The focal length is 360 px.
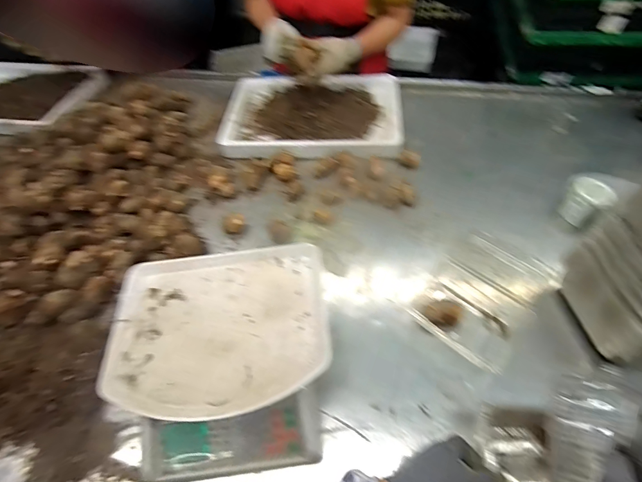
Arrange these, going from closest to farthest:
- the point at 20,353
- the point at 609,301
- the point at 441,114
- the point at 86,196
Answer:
the point at 609,301 < the point at 20,353 < the point at 86,196 < the point at 441,114

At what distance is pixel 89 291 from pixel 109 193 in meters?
0.222

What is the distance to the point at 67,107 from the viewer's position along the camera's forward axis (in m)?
1.121

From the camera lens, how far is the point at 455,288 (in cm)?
68.0

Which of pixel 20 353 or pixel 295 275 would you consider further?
pixel 20 353

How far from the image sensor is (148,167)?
35.89 inches

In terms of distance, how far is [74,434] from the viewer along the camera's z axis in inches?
22.89

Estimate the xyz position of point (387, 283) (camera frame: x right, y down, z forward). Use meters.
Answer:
(0.126, 0.079, 0.695)

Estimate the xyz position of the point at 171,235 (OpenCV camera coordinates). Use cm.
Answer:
(-29.2, -1.3, 72.4)

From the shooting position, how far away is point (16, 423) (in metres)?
0.597

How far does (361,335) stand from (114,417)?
40.5cm

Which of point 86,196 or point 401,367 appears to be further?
point 86,196

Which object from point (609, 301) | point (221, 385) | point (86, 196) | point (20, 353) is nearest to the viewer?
point (221, 385)

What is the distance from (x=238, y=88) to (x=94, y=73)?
0.577 m

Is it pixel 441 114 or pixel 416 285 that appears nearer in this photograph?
pixel 416 285

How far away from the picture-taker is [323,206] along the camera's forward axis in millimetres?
801

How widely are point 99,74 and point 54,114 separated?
0.792 ft

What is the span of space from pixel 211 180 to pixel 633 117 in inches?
44.56

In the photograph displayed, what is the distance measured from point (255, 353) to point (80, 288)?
402 millimetres

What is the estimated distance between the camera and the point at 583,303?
611 mm

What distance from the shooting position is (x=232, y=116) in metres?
0.977

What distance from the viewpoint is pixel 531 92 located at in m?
1.044

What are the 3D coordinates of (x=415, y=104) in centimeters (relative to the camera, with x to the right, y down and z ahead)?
(28.8, -41.7, 107.3)
